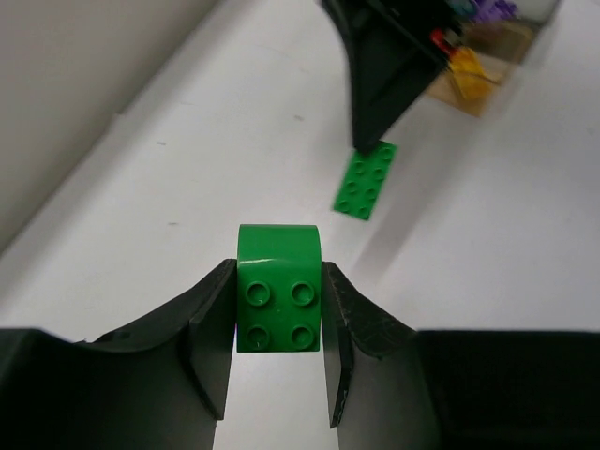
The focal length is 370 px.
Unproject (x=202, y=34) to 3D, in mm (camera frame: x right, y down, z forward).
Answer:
(-132, -284, 534)

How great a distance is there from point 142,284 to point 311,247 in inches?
13.73

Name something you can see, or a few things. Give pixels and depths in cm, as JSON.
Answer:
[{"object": "orange container", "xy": [473, 84], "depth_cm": 42.8}, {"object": "green two-by-two lego brick", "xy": [278, 292], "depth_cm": 13.4}]

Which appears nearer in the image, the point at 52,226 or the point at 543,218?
the point at 543,218

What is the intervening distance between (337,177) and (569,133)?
0.887 ft

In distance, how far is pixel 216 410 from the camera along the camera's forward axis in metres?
0.101

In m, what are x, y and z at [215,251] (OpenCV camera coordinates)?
(-0.091, 0.027, 0.431)

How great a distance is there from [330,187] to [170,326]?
0.368 m

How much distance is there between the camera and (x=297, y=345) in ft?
0.437

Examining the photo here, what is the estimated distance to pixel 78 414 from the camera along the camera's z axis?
44 mm

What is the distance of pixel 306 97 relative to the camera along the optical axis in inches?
18.83

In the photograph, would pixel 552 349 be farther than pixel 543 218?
No

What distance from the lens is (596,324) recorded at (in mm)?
357

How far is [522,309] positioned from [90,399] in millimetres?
418

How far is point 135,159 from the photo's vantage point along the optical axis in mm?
484

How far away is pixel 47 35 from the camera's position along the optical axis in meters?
0.398

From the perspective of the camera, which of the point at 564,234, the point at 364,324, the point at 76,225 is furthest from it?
the point at 76,225

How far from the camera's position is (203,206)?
0.450 meters
